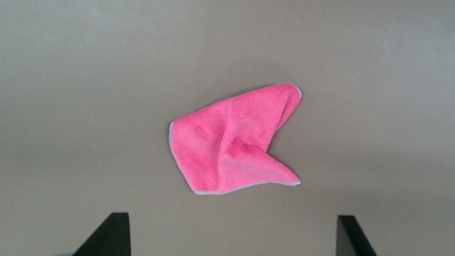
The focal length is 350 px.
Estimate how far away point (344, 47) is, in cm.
56.9
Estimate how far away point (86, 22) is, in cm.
54.9
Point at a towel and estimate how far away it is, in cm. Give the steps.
Location: (235, 143)
Edges: (232, 97), (243, 187)
Size in pixels = √((243 − 232)² + (187 − 97)²) = 91 px
True size ≈ 15.2 cm
Depth = focal length × true size / size in pixels = 350 × 15.2 / 91 = 58.5 cm
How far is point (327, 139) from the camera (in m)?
0.583
